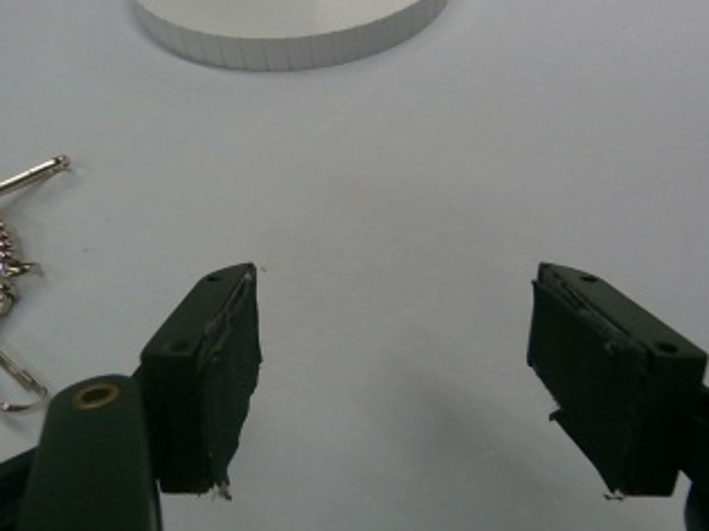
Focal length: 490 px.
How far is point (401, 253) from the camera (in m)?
0.162
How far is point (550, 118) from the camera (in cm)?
19.5
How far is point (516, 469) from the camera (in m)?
0.125
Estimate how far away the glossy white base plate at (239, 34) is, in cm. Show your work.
Real size ≈ 12.0 cm
Edges: (154, 36), (410, 36)
Size in pixels = 410 - 154 = 256 px
Distance = focal length × real size / size in pixels = 490 × 12.0 / 256 = 23.0 cm
